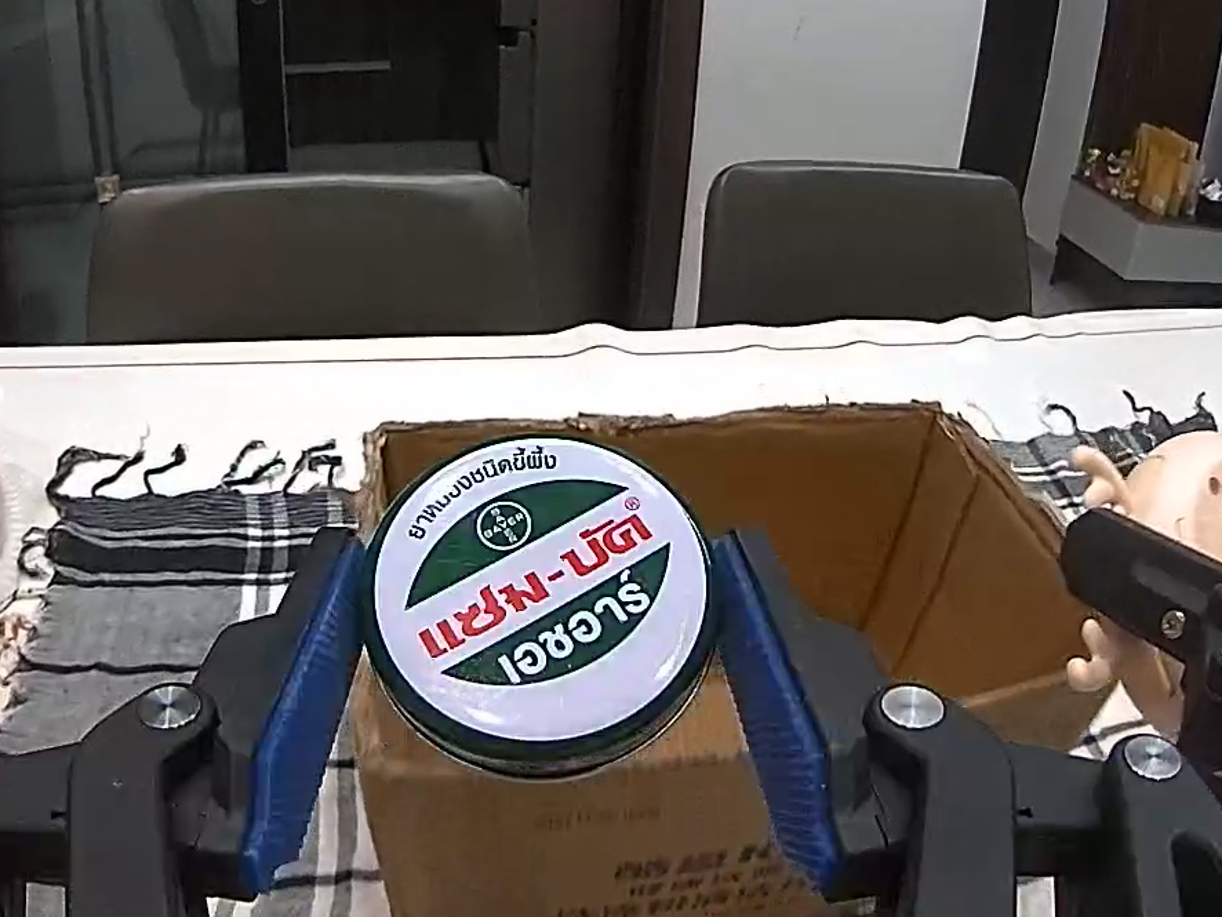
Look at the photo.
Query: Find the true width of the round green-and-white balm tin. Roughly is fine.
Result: 2 inches.
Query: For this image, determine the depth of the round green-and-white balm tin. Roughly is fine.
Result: 4 inches.
